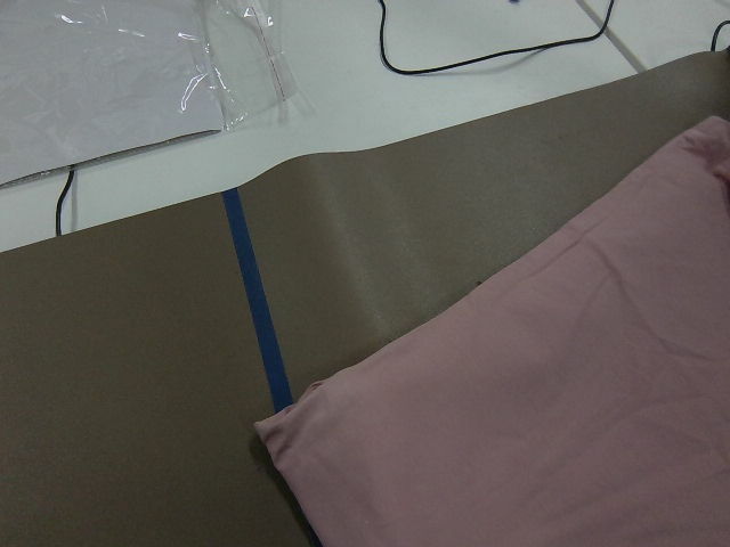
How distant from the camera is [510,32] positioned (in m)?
0.566

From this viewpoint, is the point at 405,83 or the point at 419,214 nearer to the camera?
the point at 419,214

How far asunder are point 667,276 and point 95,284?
0.326 meters

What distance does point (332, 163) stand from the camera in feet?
1.126

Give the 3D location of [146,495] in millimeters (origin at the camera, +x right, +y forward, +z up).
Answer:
(-104, 252, -104)

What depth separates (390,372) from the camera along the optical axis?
27.2 cm

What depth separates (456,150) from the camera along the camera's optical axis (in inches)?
13.65

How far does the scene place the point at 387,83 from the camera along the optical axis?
1.756 feet

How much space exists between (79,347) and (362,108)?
342 mm

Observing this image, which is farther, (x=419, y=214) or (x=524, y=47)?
(x=524, y=47)

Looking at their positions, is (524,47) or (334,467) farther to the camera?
(524,47)

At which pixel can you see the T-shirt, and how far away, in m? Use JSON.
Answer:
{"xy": [549, 422], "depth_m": 0.256}

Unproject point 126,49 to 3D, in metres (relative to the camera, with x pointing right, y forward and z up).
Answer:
(-0.259, 0.572, 0.246)

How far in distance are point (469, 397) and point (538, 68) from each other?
1.320 feet

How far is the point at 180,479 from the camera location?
0.255 metres

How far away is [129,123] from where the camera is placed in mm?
520

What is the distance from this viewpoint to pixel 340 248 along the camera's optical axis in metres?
0.314

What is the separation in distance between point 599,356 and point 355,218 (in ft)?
0.513
